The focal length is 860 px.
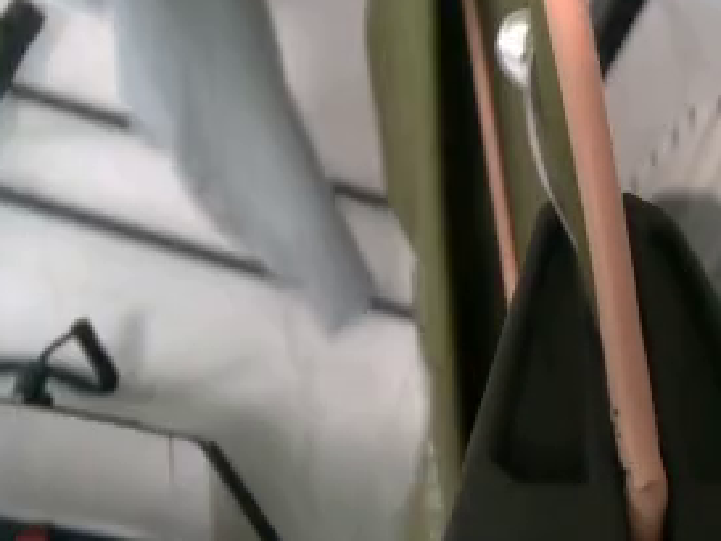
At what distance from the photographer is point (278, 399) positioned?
3.780ft

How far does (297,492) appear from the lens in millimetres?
1122

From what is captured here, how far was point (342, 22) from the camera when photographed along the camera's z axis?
1.303 metres

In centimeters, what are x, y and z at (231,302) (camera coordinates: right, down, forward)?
(-16.3, 4.0, 118.5)

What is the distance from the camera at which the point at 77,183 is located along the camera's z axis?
1231 mm

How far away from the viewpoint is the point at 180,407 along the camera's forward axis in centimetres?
115.1

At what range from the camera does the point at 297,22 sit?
130.3cm

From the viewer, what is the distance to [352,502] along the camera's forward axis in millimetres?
1116

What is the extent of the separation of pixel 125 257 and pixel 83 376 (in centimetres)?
16.1

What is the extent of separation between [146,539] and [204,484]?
0.228ft

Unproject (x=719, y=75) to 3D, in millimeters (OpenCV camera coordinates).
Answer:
(578, -318, 1289)

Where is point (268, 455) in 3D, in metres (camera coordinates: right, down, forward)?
(-0.110, 0.233, 1.134)

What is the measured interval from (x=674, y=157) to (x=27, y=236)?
2.753 feet

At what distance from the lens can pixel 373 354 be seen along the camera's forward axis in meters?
1.164

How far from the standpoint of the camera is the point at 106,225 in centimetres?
121.5
